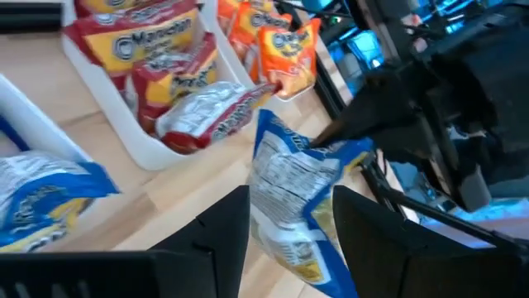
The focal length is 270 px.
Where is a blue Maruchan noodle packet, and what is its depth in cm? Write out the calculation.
Pixel: (50, 185)
Edge pixels: (59, 157), (59, 237)
Size in the image = 237 − 157 = 80 px
Physical size ≈ 4.7 cm
Depth = focal length × physical size ÷ size in the image = 270 × 4.7 ÷ 80 = 15.9 cm
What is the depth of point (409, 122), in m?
0.194
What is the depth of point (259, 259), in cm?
39.2
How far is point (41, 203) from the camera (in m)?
0.142
